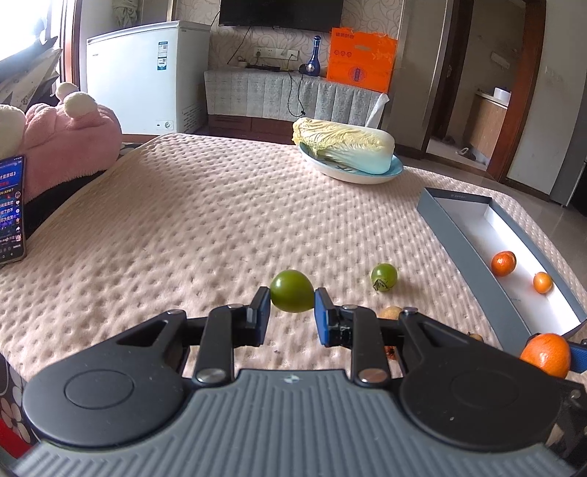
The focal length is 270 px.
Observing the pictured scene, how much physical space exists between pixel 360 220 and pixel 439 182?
0.294 metres

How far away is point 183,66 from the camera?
1.448 metres

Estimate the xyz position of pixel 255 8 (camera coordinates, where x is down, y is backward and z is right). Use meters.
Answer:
(-1.653, -1.542, -0.276)

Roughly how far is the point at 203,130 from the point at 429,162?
1930 millimetres

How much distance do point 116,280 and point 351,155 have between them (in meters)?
0.413

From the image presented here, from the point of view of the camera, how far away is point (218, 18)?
5.383ft

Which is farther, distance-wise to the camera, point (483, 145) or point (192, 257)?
point (483, 145)

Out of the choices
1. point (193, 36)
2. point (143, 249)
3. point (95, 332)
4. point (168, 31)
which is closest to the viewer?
point (95, 332)

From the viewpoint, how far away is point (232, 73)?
1574mm

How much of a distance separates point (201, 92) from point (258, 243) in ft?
6.463

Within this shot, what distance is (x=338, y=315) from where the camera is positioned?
11.2 centimetres

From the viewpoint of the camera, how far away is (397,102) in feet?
6.192

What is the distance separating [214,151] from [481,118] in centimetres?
340.3

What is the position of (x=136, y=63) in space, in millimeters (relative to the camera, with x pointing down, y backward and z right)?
(-1084, -1326, -1017)

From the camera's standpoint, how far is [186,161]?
1.502 feet

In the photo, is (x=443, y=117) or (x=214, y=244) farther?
(x=443, y=117)

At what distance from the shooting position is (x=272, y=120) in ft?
5.721

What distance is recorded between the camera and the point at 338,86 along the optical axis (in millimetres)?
1542

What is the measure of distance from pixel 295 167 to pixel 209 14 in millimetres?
2083

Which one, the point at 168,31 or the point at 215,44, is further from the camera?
the point at 215,44

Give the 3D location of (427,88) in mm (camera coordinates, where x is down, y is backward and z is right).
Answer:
(-1118, -1777, 1065)

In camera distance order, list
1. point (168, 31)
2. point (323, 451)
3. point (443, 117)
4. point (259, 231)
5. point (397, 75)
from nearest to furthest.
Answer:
point (323, 451) < point (259, 231) < point (168, 31) < point (397, 75) < point (443, 117)

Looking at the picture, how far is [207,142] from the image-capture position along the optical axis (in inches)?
21.66
